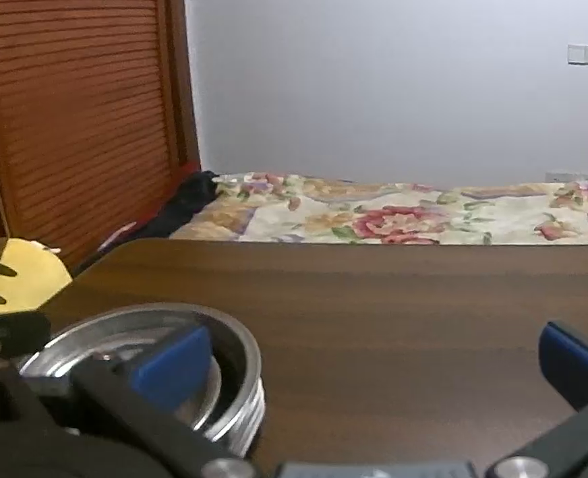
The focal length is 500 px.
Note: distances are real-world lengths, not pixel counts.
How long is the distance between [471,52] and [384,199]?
0.961 m

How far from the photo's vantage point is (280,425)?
33.3 cm

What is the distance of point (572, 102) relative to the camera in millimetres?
1894

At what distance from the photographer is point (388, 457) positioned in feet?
0.956

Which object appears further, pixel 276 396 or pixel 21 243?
pixel 21 243

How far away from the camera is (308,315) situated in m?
0.466

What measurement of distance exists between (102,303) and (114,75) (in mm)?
929

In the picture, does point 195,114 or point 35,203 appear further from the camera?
point 195,114

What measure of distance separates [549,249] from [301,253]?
29.1 centimetres

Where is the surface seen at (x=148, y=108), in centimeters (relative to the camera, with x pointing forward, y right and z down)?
(141.4, -44.5, -37.9)

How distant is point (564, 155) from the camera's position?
1.991 metres

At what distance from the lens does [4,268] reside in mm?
827

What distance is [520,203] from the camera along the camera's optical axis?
1.371m

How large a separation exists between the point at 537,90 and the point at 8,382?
7.429 ft

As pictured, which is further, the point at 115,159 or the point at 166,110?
the point at 166,110

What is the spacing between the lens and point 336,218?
1.436 meters

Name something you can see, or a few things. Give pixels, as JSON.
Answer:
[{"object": "bowls", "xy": [234, 373]}]

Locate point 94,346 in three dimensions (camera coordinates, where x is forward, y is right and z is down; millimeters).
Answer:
(340, -149, 79)
